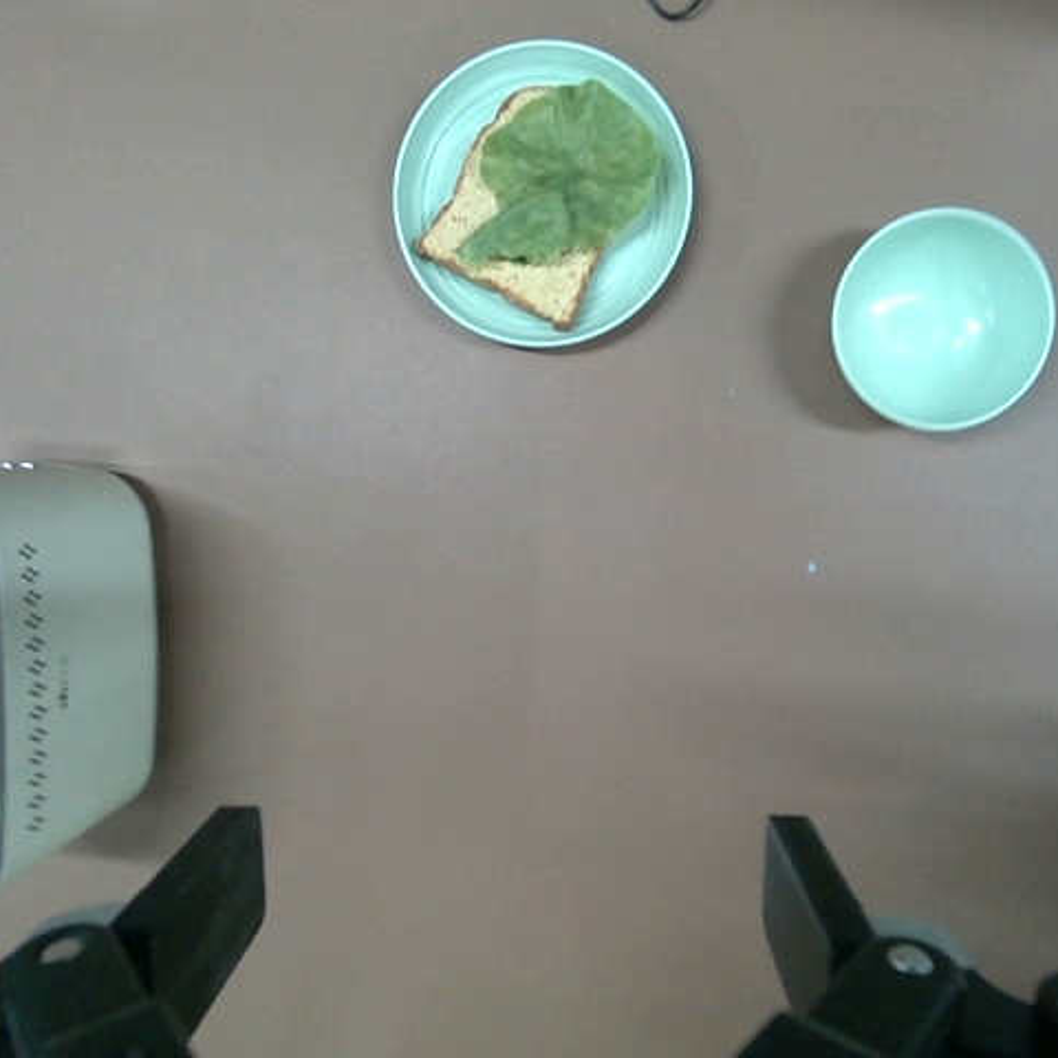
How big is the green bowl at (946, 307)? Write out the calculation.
Physical size ≈ 13.8 cm
Edges: (943, 208), (943, 430)
Size in pixels = 430 - 208 = 222 px
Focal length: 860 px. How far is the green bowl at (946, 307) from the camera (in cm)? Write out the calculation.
Distance = focal length * physical size / size in pixels = 860 * 13.8 / 222 = 53.5 cm
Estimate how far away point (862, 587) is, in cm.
59.2
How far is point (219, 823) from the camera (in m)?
0.142
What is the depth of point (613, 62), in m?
0.555
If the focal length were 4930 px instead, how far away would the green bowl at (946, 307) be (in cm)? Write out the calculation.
Distance = focal length * physical size / size in pixels = 4930 * 13.8 / 222 = 306.5 cm
